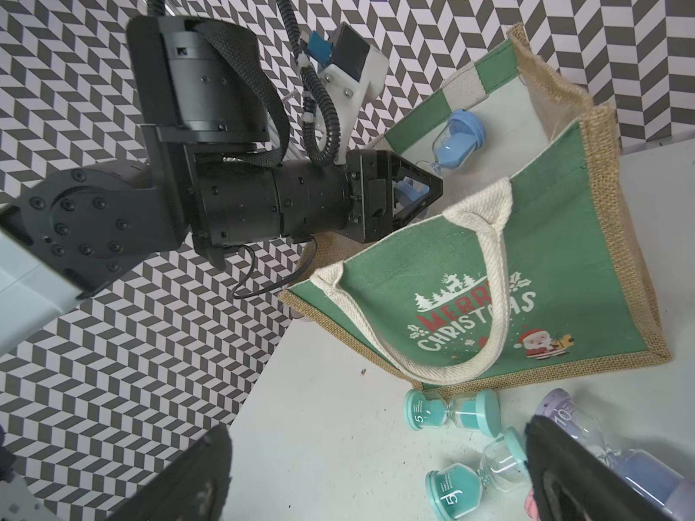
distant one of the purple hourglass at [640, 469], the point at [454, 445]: point at [454, 445]
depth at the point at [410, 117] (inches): 13
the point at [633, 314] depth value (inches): 9
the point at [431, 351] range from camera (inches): 11
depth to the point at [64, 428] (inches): 21
